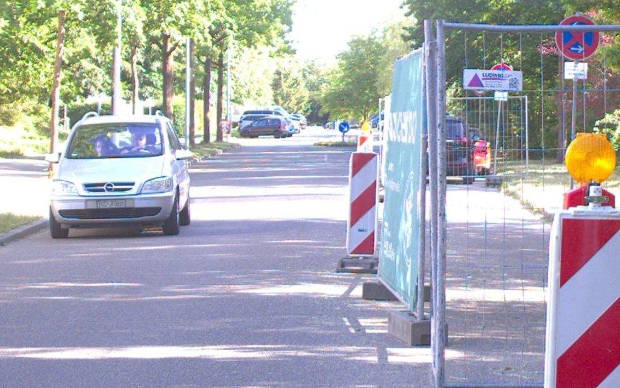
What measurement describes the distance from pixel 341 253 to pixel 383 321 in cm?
748

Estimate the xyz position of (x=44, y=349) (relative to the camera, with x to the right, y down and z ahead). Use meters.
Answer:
(-1.75, 1.02, 13.94)

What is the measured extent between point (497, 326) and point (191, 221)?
1270cm

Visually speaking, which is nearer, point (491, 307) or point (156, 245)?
point (491, 307)

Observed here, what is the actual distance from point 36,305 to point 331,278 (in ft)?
10.9

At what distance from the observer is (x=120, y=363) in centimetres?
1307

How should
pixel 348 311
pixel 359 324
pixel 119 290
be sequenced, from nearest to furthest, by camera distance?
pixel 359 324, pixel 348 311, pixel 119 290

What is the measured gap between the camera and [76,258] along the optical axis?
22.8 meters

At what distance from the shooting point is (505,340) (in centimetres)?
1458

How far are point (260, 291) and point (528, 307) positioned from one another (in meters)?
2.51

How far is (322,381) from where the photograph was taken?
12.1 m

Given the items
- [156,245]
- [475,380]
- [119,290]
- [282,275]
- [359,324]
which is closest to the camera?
[475,380]

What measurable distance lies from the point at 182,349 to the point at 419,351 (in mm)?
1542

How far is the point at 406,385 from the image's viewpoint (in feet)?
39.5

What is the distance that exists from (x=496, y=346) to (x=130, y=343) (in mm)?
2486

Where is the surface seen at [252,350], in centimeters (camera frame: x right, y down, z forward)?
(-37, 101, 1371)

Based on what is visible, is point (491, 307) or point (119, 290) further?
point (119, 290)

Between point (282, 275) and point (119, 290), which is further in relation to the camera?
point (282, 275)

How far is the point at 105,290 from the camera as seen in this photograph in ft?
60.6

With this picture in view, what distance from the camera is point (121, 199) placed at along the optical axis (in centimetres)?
2745

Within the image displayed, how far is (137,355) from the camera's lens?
13.6 metres

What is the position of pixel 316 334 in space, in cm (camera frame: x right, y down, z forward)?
(5, 97, 1456)

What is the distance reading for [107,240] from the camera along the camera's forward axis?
86.8 feet
